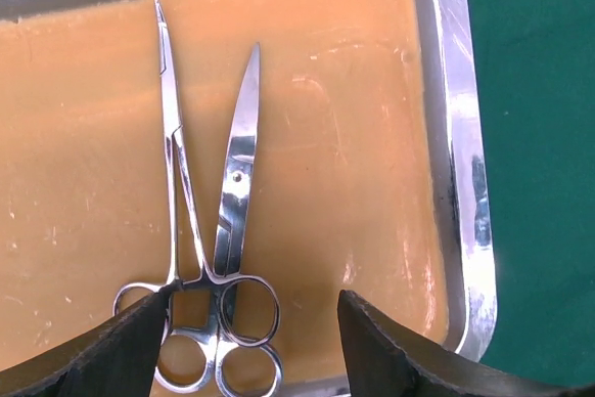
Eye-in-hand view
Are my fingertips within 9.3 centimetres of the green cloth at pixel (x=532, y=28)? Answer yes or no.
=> No.
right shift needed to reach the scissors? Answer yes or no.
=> No.
